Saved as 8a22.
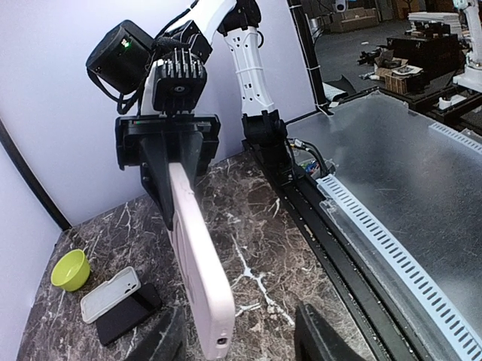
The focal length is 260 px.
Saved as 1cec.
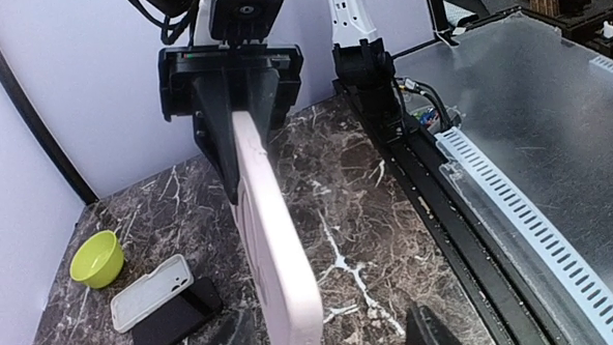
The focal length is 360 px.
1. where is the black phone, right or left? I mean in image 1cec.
left
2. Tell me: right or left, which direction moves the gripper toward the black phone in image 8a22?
left
